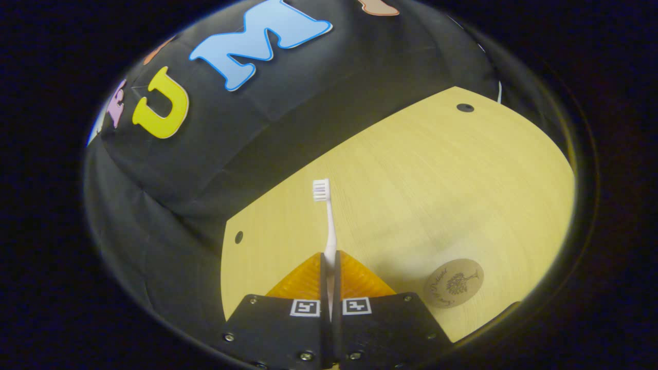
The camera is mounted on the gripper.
Q: What's the z-distance of the desktop @ (437, 195) from the camera?
A: That's 25.9 centimetres.
Q: Which is nearer in depth, the surface at (282, 218) or the surface at (415, 298)?
A: The surface at (415, 298) is nearer.
Q: depth from camera for the surface at (239, 245)
A: Approximately 50.6 centimetres.
Q: In this picture, how far from the camera is the surface at (332, 124)?
A: 47.1 centimetres, roughly.
Q: Which is the more faraway one, the surface at (276, 79) or the surface at (414, 110)?
A: Probably the surface at (414, 110).
Q: I want to know how far the surface at (435, 233) is from the camera.
A: Its depth is about 22.5 centimetres.
Q: Distance from the surface at (332, 124) to the surface at (239, 245)?
A: Around 57.0 centimetres, point to point.
